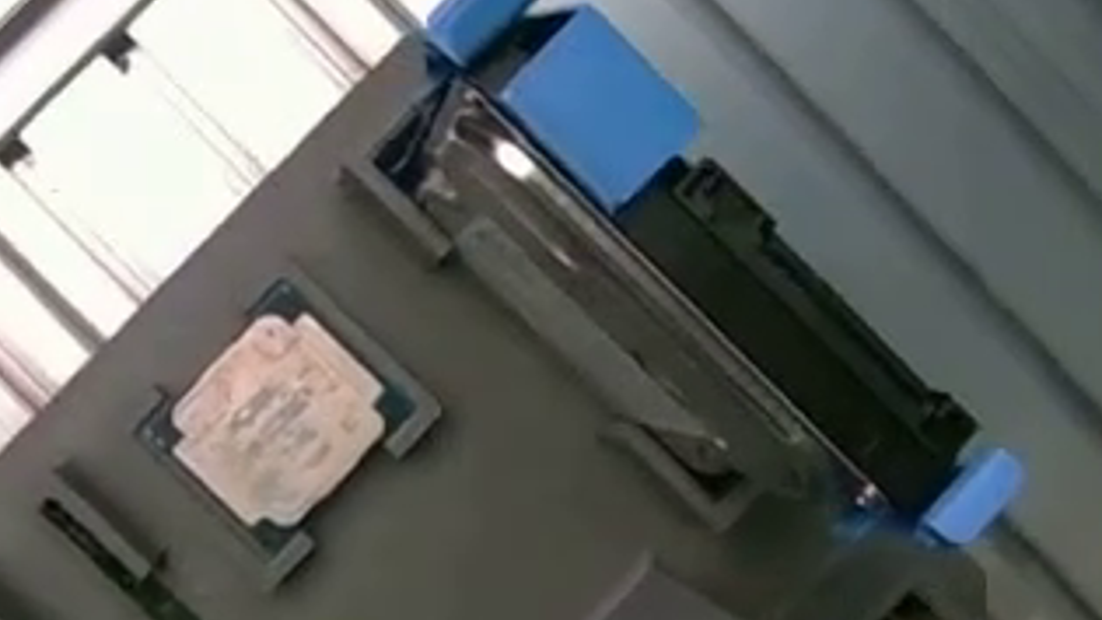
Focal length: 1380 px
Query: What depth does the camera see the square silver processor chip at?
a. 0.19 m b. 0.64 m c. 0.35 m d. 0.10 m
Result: c
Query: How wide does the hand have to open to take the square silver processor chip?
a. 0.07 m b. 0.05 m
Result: b
